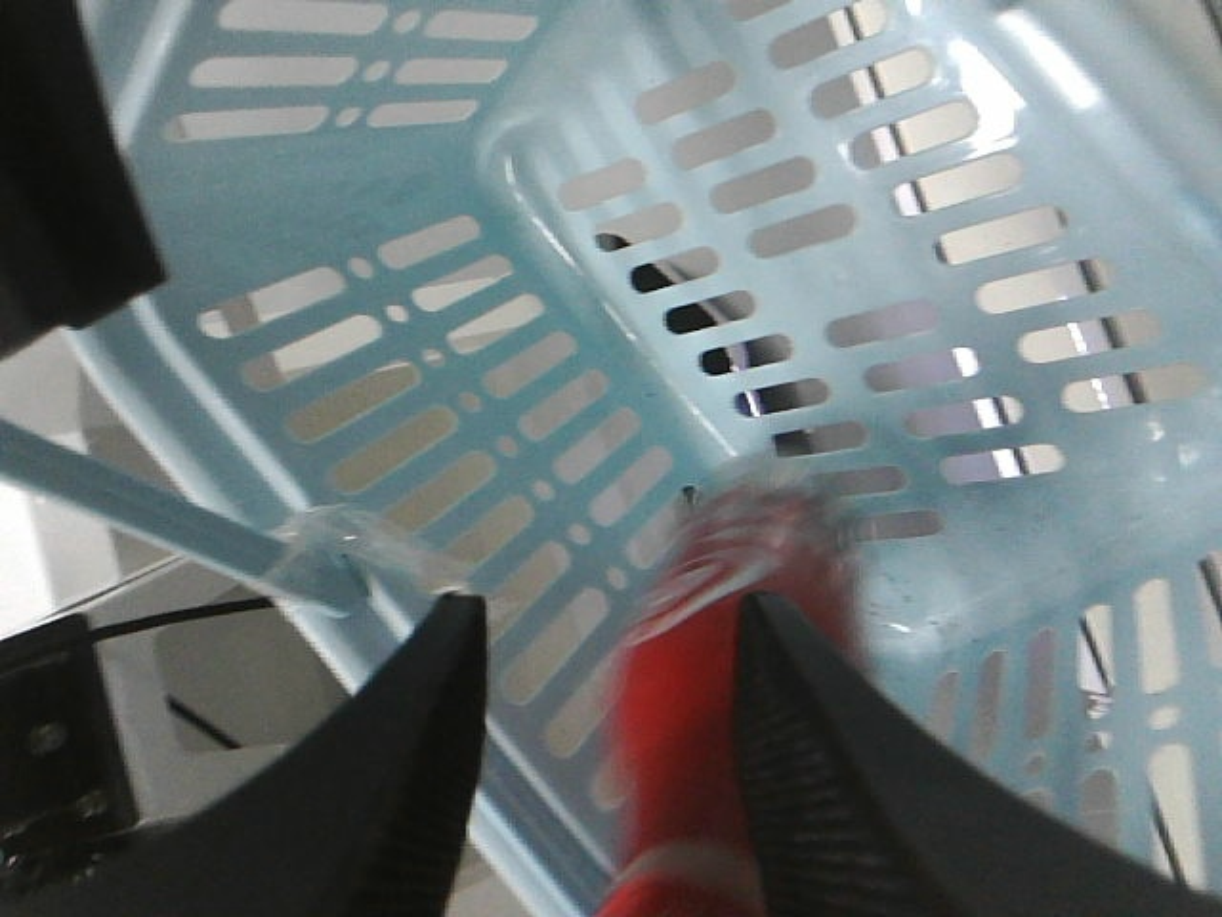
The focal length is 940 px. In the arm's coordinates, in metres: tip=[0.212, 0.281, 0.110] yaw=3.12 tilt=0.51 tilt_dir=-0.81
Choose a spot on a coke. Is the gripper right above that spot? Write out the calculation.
Coke: at (697, 726)
Spot straight below the gripper: (757, 567)
Error right in the picture ≈ 0.000 m
Error up in the picture ≈ -0.020 m
Picture right, in the arm's axes = (cos(yaw), sin(yaw)) = (cos(3.12), sin(3.12)) = (-1.000, 0.022)
Picture up, in the arm's axes = (-sin(yaw), cos(yaw)) = (-0.022, -1.000)
Move = error right × picture right + error up × picture up = 0.000 × (-1.000, 0.022) + (-0.020) × (-0.022, -1.000) = (0.000, 0.020) m
Target = tip + move = (0.212, 0.281) + (0.000, 0.020) = (0.212, 0.301) m
Length of the move = √(0.000² + 0.020²) = 0.02000 m
Lined up (within 0.02 m)? 0.02000 ≥ 0.02, so no
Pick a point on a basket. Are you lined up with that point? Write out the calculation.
Basket: at (384, 230)
Spot straight below the gripper: (757, 567)
Error right in the picture ≈ -0.141 m
Error up in the picture ≈ 0.092 m
Picture right, in the arm's axes = (cos(yaw), sin(yaw)) = (cos(3.12), sin(3.12)) = (-1.000, 0.022)
Picture up, in the arm's axes = (-sin(yaw), cos(yaw)) = (-0.022, -1.000)
Move = error right × picture right + error up × picture up = -0.141 × (-1.000, 0.022) + 0.092 × (-0.022, -1.000) = (0.139, -0.095) m
Target = tip + move = (0.212, 0.281) + (0.139, -0.095) = (0.351, 0.186) m
Length of the move = √(0.139² + (-0.095)²) = 0.168 m
Lined up (within 0.02 m)? 0.168 ≥ 0.02, so no
